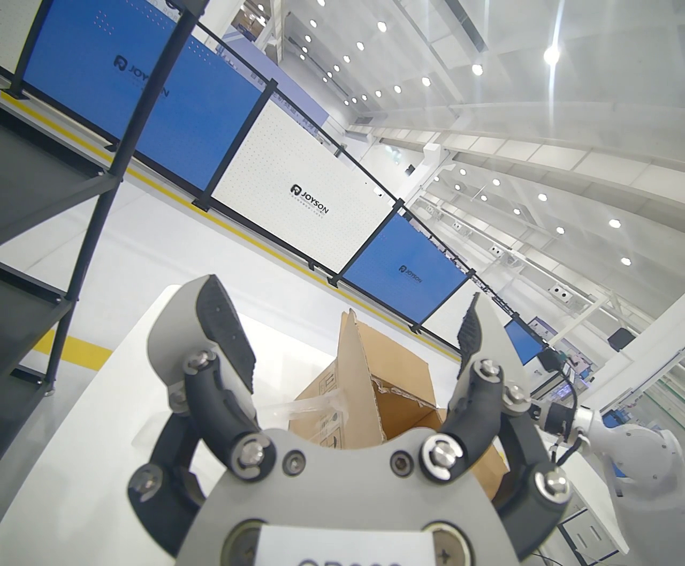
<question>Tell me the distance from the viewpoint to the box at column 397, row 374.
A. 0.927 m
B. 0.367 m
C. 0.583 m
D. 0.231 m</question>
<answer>C</answer>
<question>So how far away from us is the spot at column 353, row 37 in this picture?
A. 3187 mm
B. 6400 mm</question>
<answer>B</answer>
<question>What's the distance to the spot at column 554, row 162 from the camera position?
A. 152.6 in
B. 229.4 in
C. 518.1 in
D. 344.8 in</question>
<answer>B</answer>
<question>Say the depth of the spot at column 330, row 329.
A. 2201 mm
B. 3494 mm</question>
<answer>A</answer>
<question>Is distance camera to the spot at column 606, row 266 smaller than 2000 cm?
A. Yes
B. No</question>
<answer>A</answer>
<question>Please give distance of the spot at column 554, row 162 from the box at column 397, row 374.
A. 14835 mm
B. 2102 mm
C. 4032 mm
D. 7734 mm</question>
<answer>D</answer>
